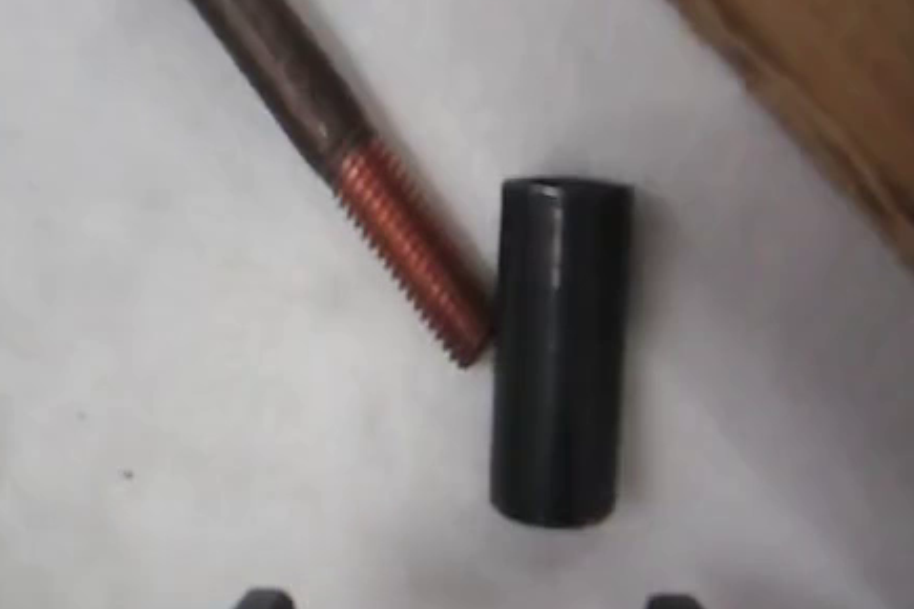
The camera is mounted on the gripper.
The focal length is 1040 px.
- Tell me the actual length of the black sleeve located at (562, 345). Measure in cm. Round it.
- 4 centimeters
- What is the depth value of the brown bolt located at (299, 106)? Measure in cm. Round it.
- 13 centimeters
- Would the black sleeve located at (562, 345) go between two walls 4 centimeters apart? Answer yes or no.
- yes
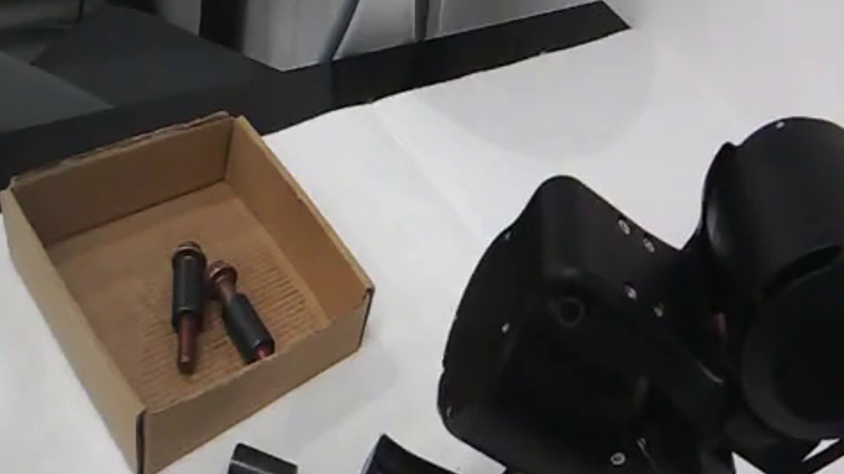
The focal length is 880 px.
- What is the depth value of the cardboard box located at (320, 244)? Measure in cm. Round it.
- 49 centimeters
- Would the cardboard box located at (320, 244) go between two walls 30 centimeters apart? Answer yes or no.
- yes
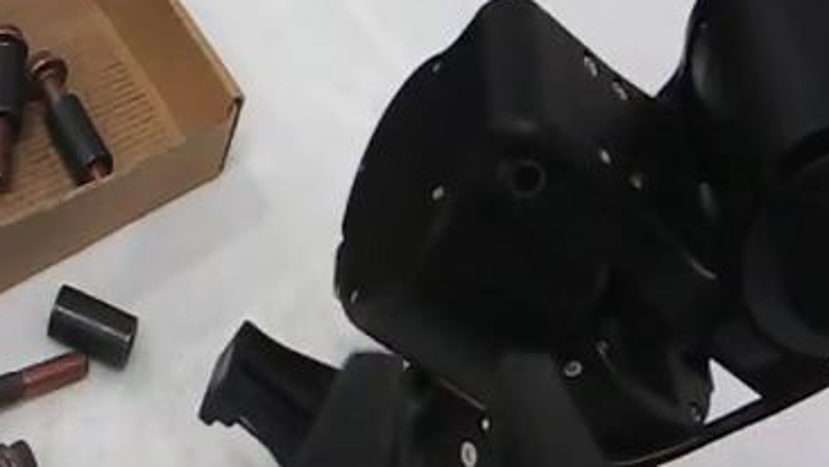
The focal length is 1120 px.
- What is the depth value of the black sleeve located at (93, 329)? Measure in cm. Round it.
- 40 centimeters
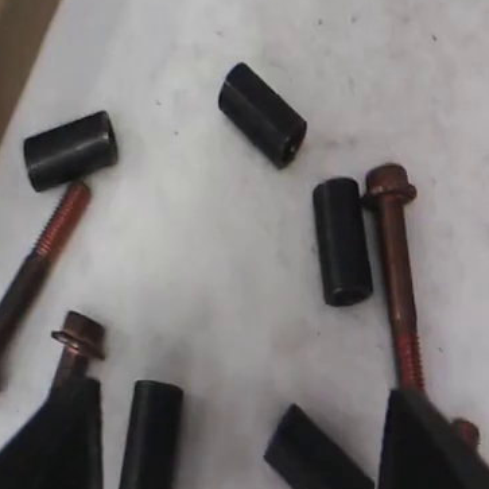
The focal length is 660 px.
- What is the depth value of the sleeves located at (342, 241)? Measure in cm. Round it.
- 20 centimeters
